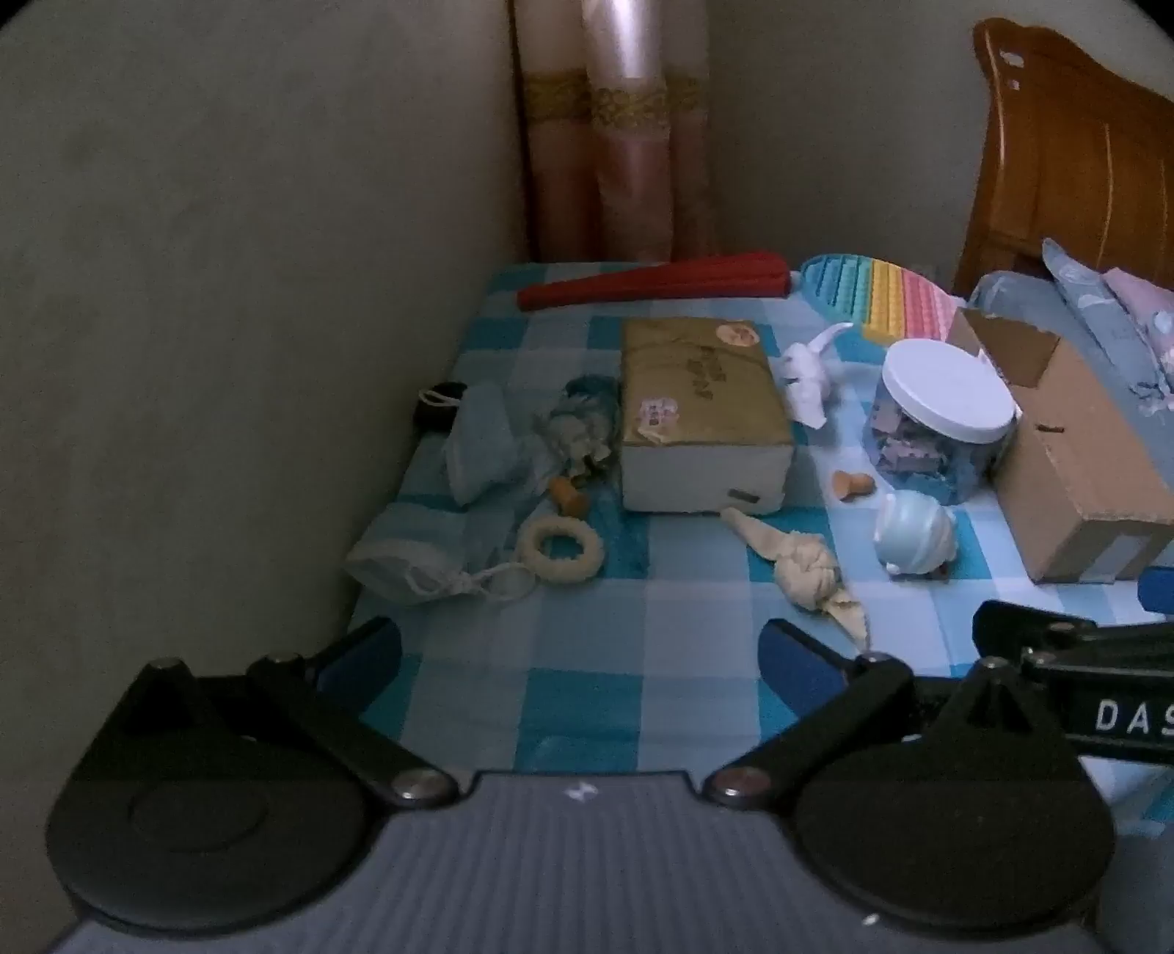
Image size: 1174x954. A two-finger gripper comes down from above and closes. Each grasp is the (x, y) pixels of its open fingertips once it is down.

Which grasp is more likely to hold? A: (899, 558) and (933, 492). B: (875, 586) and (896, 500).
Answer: B

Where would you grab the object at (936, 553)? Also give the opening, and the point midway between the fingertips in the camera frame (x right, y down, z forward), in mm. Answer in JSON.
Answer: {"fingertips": [[861, 495], [953, 597]], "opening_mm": 84, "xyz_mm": [183, 30, 270]}

